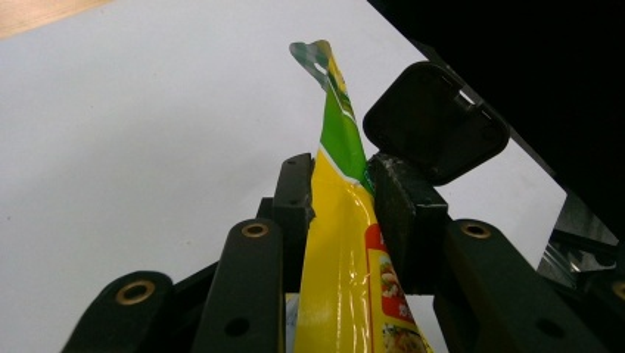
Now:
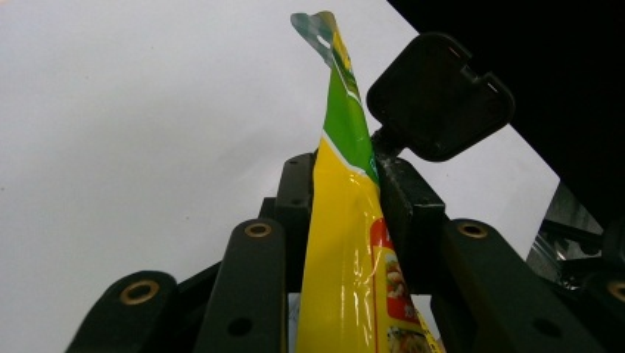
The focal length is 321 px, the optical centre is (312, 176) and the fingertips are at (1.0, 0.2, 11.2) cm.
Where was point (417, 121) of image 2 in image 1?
[414, 145]
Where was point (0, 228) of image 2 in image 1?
[1, 250]
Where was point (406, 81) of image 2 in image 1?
[400, 108]
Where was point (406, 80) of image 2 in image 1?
[400, 107]
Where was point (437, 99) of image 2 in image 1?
[432, 125]
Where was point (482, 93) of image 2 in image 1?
[477, 120]
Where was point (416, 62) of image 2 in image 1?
[410, 90]
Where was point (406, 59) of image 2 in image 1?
[399, 88]
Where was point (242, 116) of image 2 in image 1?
[243, 140]
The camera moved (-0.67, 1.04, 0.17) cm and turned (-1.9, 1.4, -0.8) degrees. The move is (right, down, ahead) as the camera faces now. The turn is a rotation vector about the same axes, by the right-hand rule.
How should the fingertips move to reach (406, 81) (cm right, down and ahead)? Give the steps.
Same point in image 1: (400, 108)
Lens distortion: small
Without the rotation = (400, 108) rotated by (1.9, -1.4, 0.8) degrees = (393, 98)
Shift in y = 98 - 81 = 17 px
Pixels from centre = 98 - 176 = -78 px
Depth = (focal length * move down - pixels from centre * move ahead) / shift = (321 * 1.04 - (-78) * 0.17) / 17 = (333.84 - (-13.26)) / 17 = 347.1 / 17 = 20.4 cm
Right of the camera = (x - centre x) * depth / focal length = (406 - 312) * 20.4 / 321 = 6.0 cm
Down from the camera = (y - centre y) * depth / focal length = (81 - 176) * 20.4 / 321 = -6.0 cm
Offset = (right, down, depth) - fingertips = (6.0, -6.0, 20.4) - (1.0, 0.2, 11.2) = (5.0, -6.2, 9.2) cm
Would closing now pinch that exact spot? no
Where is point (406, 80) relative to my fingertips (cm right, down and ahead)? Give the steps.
Same point in image 1: (400, 107)
Lens distortion: small, but there's too little parallax to triangulate reliably
Depth ~ 19.7 cm
Right of the camera = (x - centre x) * depth / focal length = (406 - 312) * 19.7 / 321 = 5.8 cm
Down from the camera = (y - centre y) * depth / focal length = (80 - 176) * 19.7 / 321 = -5.9 cm
Offset = (right, down, depth) - fingertips = (5.8, -5.9, 19.7) - (1.0, 0.2, 11.2) = (4.8, -6.1, 8.5) cm
Would closing now pinch that exact spot? no
